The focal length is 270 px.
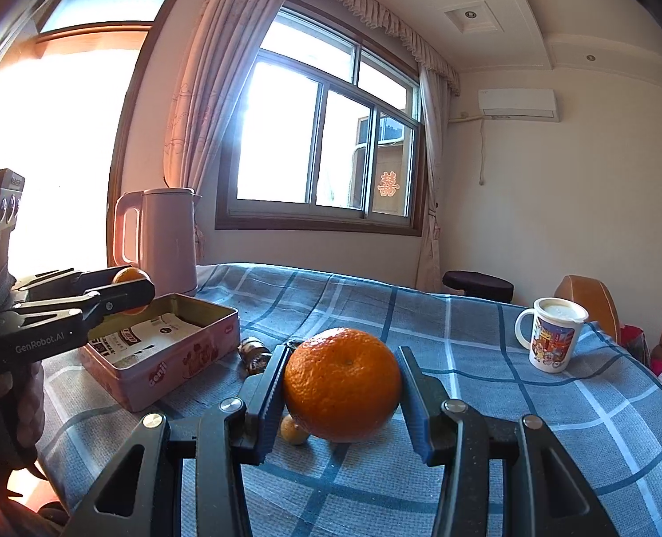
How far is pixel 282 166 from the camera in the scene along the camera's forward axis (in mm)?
1515

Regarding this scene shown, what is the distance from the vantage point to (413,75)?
196.0 centimetres

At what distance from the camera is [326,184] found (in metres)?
1.767

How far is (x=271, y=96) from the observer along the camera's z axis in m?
1.335

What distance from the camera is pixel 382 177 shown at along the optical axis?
7.037 feet

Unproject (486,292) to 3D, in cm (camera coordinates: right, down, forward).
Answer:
(115.7, 16.4, 178.7)

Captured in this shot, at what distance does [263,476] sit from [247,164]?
4.787 feet

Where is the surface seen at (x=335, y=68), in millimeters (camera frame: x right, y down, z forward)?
(17, -1460, 1587)

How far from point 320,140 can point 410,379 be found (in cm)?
172.9

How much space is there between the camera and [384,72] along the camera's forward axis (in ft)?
6.329

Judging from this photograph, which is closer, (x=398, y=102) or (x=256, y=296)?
(x=256, y=296)

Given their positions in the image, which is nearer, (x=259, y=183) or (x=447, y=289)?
(x=259, y=183)

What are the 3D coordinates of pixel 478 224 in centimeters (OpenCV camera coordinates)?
(137.0, -43.0, 226.2)

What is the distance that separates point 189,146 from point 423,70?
6.928ft

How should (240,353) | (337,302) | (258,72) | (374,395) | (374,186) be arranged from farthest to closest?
(374,186)
(258,72)
(337,302)
(240,353)
(374,395)

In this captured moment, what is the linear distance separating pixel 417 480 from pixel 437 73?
2870 millimetres

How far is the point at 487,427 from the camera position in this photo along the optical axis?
5.9cm

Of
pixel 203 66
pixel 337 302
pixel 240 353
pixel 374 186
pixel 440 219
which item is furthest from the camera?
pixel 440 219

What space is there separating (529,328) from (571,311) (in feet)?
0.273

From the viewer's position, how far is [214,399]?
0.229m

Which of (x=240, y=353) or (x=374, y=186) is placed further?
(x=374, y=186)

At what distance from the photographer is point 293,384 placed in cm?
8.9

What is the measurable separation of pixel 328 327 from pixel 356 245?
1516 millimetres
